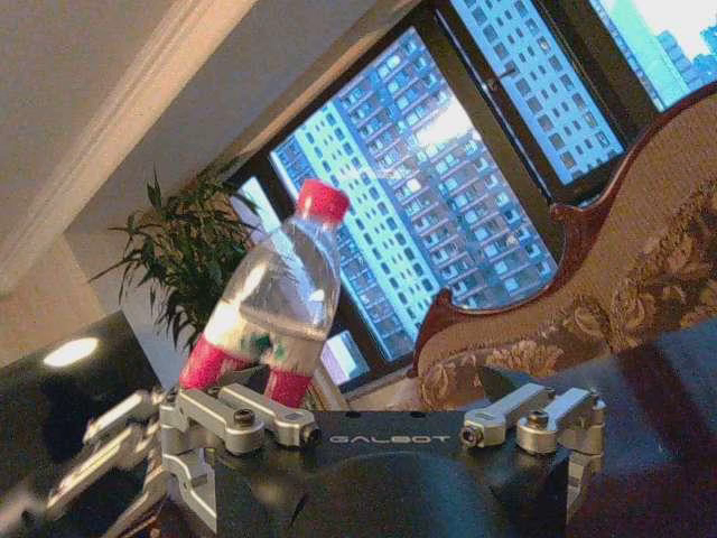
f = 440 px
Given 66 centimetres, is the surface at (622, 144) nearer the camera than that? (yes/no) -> No
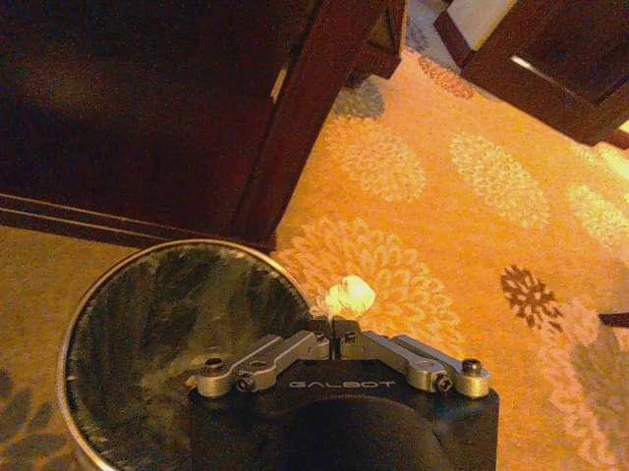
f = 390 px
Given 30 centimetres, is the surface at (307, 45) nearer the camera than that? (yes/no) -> No
